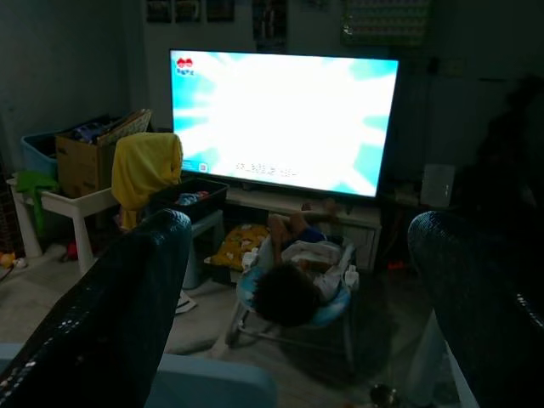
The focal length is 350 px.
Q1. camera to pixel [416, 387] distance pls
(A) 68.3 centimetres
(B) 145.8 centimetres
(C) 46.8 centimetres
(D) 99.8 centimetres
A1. D

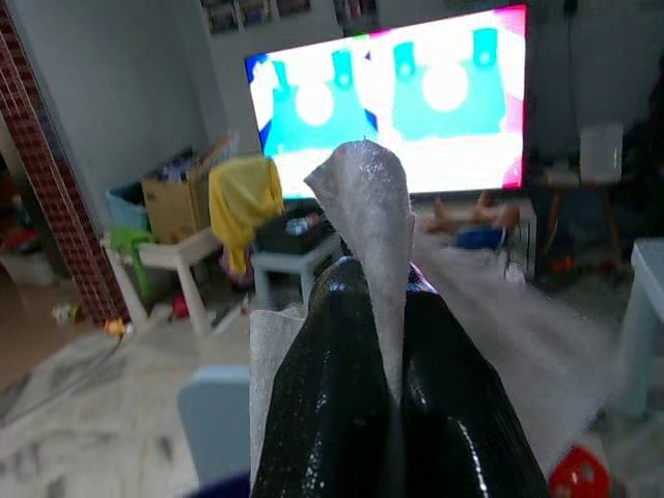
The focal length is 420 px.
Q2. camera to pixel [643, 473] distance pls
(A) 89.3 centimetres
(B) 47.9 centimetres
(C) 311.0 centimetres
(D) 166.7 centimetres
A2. A

